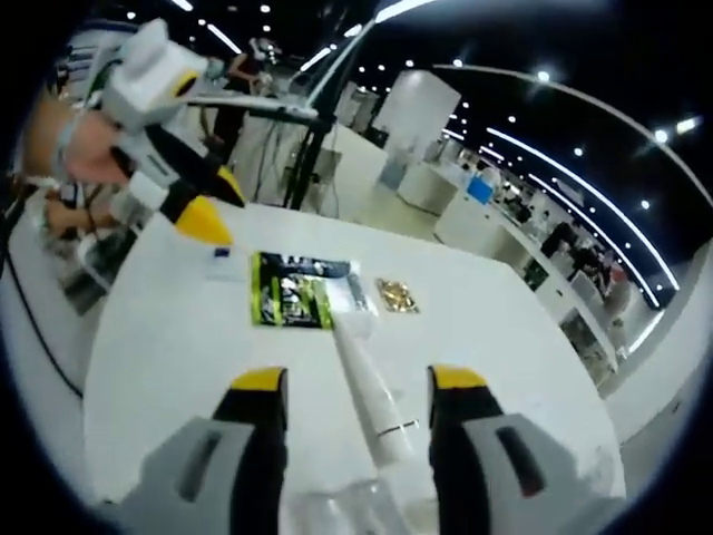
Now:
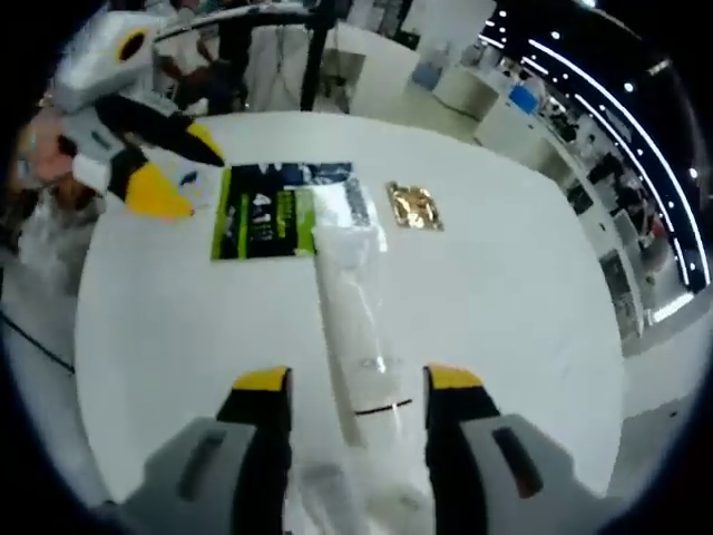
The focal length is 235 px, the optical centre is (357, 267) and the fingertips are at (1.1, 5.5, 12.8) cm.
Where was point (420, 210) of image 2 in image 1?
[402, 298]
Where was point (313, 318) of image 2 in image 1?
[336, 375]
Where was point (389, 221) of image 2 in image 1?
[380, 307]
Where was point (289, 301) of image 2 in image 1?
[318, 359]
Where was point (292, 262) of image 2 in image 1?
[317, 332]
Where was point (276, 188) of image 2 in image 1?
[298, 277]
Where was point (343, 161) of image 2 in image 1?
[344, 259]
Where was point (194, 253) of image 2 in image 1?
[233, 315]
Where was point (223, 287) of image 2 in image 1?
[262, 346]
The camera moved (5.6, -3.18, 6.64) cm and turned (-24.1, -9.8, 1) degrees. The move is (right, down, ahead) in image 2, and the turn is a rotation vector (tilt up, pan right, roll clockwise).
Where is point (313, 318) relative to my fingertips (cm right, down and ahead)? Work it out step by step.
Same point in image 1: (336, 375)
Lens distortion: small
Corrected for the turn = (336, 375) rotated by (24.1, 9.8, -1) degrees = (378, 269)
Shift in x = 378 - 313 = 65 px
Pixels from centre = 378 - 357 = 21 px
Depth = (focal length × move right - pixels from centre × move ahead) / shift = (235 × 5.6 - 21 × 6.64) / 65 = (1316 - 139.44) / 65 = 1176.56 / 65 = 18.1 cm
Right of the camera ≈ -3.5 cm
Down from the camera ≈ 4.1 cm
Offset = (right, down, depth) - fingertips = (-3.5, 4.1, 18.1) - (1.1, 5.5, 12.8) = (-4.6, -1.4, 5.3) cm
Would the fingertips close on that exact spot? no
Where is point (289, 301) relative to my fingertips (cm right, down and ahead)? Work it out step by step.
Same point in image 1: (318, 359)
Lens distortion: small
Corrected for the turn = (318, 359) rotated by (24.1, 9.8, -1) degrees = (361, 255)
Shift in x = 361 - 289 = 72 px
Pixels from centre = 361 - 357 = 4 px
Depth = (focal length × move right - pixels from centre × move ahead) / shift = (235 × 5.6 - 4 × 6.64) / 72 = (1316 - 26.56) / 72 = 1289.44 / 72 = 17.9 cm
Right of the camera ≈ -5.4 cm
Down from the camera ≈ 2.7 cm
Offset = (right, down, depth) - fingertips = (-5.4, 2.7, 17.9) - (1.1, 5.5, 12.8) = (-6.5, -2.8, 5.1) cm
Would the fingertips close on that exact spot? no
